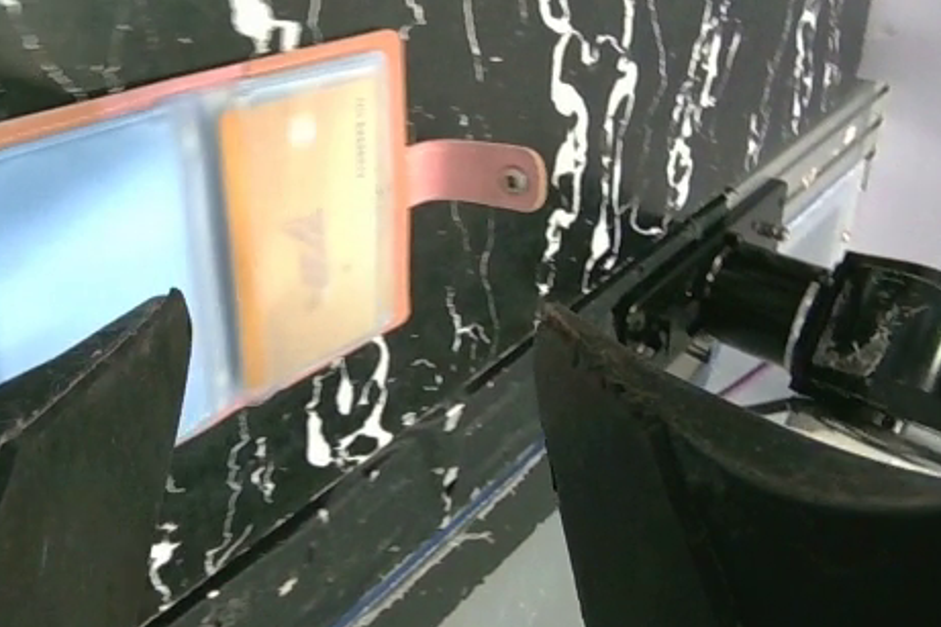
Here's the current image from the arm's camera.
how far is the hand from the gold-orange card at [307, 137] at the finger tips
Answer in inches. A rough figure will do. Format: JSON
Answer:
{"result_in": 4}
